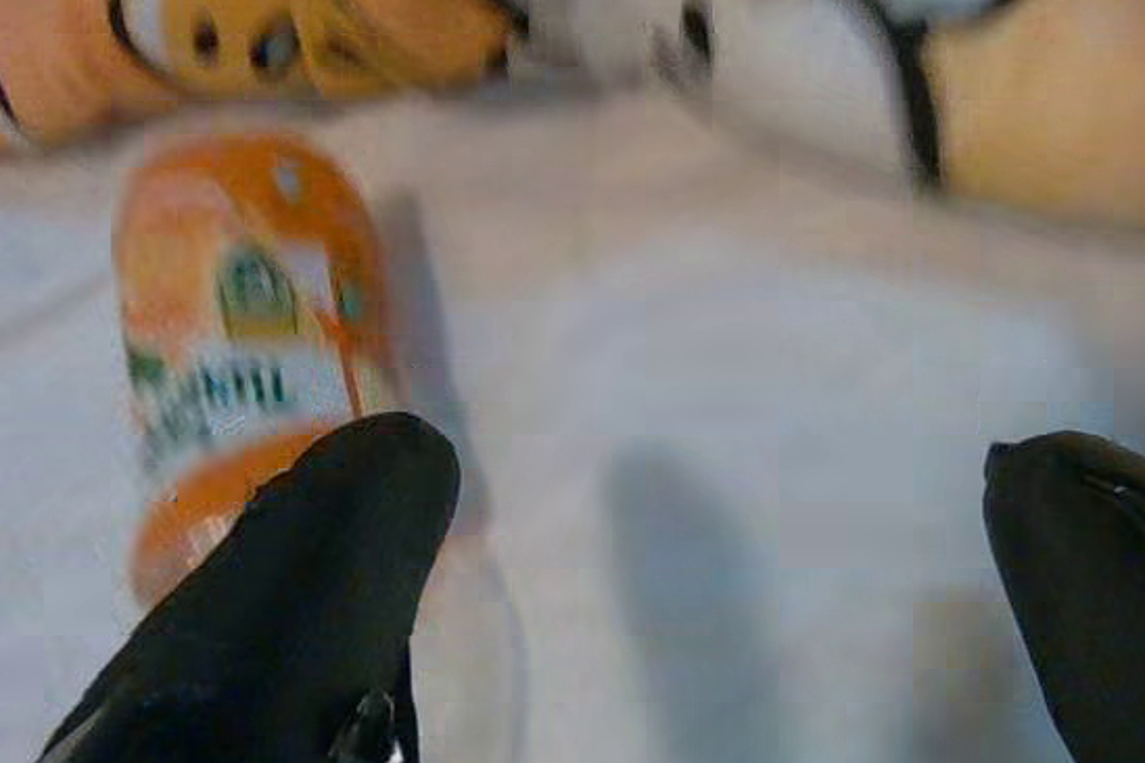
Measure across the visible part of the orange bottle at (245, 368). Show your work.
Actual size: about 4.7 cm
Endpoints: (130, 374), (387, 361)
Size in the image = sqrt((387 - 130)^2 + (374 - 361)^2) = 257 px
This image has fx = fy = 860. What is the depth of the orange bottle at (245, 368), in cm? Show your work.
Distance from the camera = focal length * actual size / size in the image = 860 * 4.7 / 257 = 15.7 cm
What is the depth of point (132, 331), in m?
0.158
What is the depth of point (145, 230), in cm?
16.5
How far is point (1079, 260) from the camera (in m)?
0.130
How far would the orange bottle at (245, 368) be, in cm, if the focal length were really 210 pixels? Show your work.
Distance from the camera = focal length * actual size / size in the image = 210 * 4.7 / 257 = 3.8 cm
